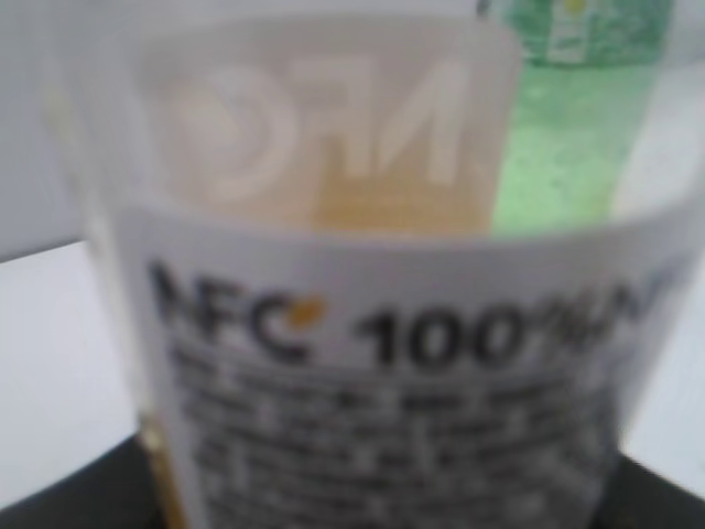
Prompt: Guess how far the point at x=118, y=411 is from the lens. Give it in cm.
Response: The distance from the camera to the point at x=118, y=411 is 17.1 cm.

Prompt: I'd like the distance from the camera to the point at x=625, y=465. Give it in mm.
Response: The distance from the camera to the point at x=625, y=465 is 77 mm.

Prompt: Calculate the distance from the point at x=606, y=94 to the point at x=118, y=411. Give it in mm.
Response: Straight-line distance, the point at x=606, y=94 to the point at x=118, y=411: 176 mm.

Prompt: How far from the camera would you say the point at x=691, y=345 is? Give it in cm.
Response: In camera coordinates, the point at x=691, y=345 has a depth of 19.8 cm.

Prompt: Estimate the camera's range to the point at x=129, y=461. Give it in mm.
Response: From the viewpoint of this photo, the point at x=129, y=461 is 78 mm away.

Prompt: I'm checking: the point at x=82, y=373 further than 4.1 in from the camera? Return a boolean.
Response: true

